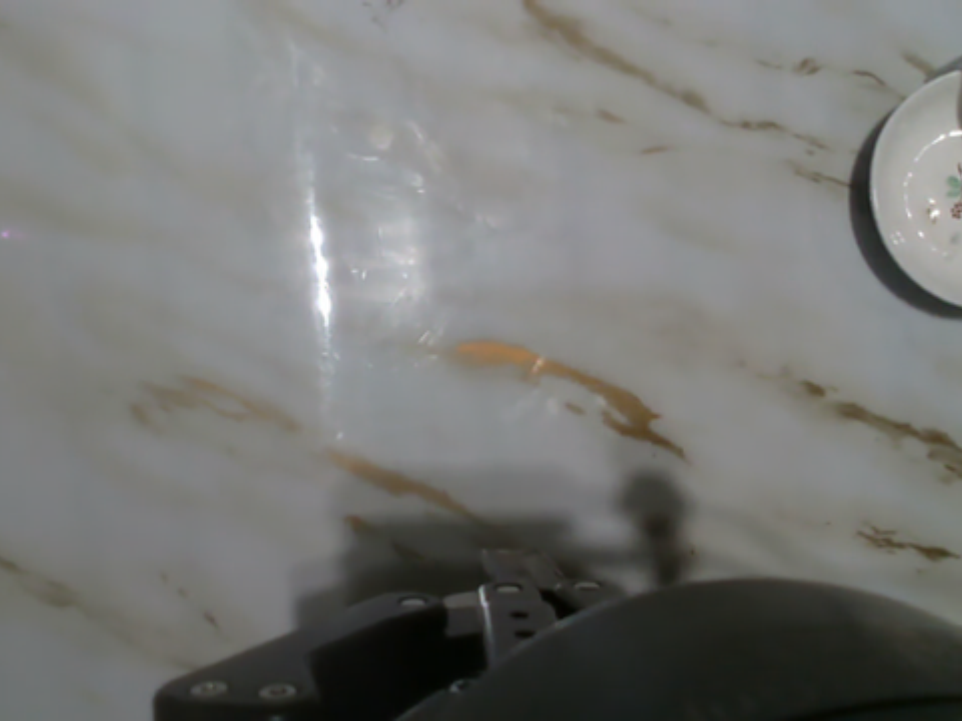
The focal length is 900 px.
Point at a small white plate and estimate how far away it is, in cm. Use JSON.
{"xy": [928, 193], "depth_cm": 39.3}
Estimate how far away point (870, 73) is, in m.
0.40
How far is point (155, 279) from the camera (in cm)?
40.0
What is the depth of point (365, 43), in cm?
40.1
